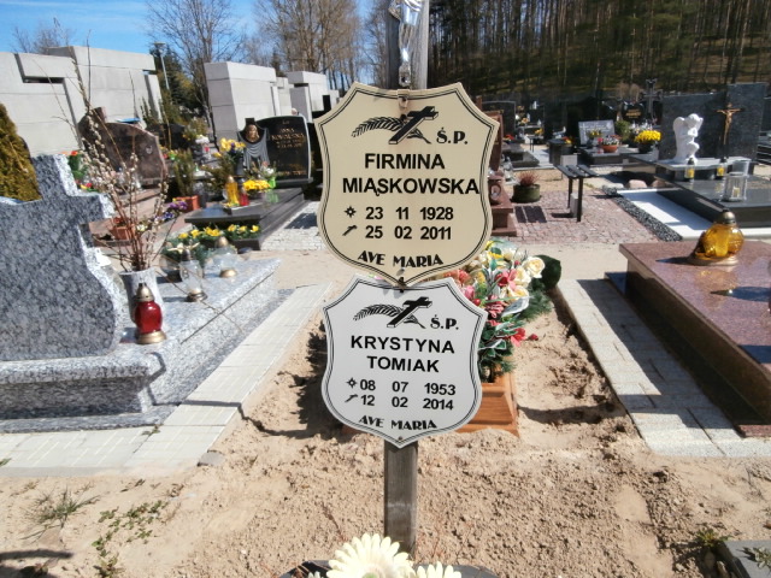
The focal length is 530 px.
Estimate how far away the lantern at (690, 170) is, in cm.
660.2
